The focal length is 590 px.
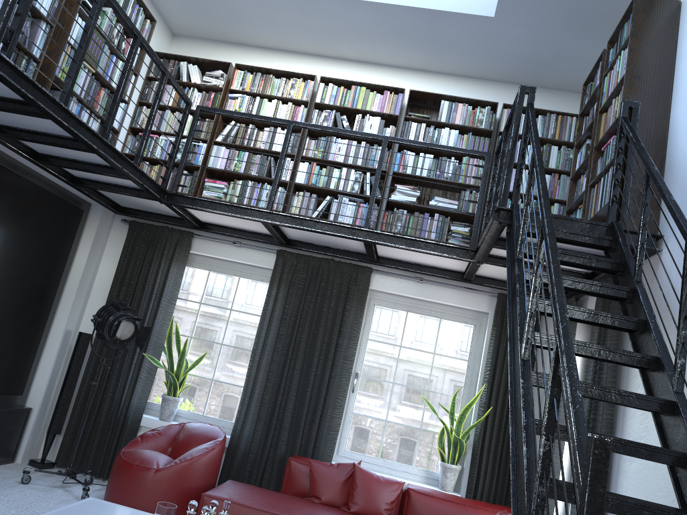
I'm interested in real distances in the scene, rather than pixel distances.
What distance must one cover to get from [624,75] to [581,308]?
1.86 meters

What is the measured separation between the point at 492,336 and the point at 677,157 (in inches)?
94.2

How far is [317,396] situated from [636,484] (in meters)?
2.80

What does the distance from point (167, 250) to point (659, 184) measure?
4.44 m

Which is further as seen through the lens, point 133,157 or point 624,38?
point 133,157

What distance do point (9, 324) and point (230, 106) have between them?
2.82 meters

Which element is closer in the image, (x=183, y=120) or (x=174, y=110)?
(x=183, y=120)

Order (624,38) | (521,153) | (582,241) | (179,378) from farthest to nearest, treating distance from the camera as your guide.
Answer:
(179,378), (624,38), (521,153), (582,241)

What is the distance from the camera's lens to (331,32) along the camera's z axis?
5822mm

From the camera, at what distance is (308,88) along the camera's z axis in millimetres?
5925

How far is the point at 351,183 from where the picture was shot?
18.4 ft

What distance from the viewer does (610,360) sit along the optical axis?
2.47m

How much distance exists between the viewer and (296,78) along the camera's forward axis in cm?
605

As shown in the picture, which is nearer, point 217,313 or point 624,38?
point 624,38

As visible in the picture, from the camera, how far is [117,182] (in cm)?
503

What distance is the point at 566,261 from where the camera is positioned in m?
3.21

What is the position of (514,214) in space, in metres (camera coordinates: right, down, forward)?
(0.97, -0.11, 3.36)

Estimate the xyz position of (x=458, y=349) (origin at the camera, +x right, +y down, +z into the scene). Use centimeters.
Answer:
(107, 107, 553)

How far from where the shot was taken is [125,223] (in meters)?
6.04

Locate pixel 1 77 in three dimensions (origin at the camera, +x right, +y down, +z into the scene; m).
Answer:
(-1.74, -0.80, 3.02)

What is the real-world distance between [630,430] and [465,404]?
83.6 inches

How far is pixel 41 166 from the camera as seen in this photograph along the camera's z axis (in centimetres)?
475

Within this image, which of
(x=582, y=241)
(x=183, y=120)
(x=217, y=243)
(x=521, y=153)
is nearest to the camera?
(x=582, y=241)
